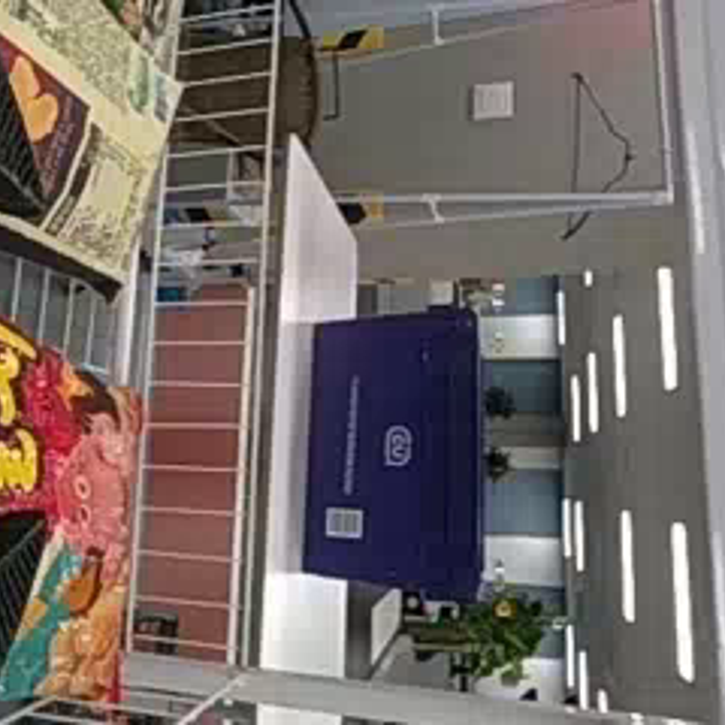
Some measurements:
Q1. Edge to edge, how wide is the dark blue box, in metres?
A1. 0.33

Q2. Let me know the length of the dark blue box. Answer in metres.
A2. 0.49

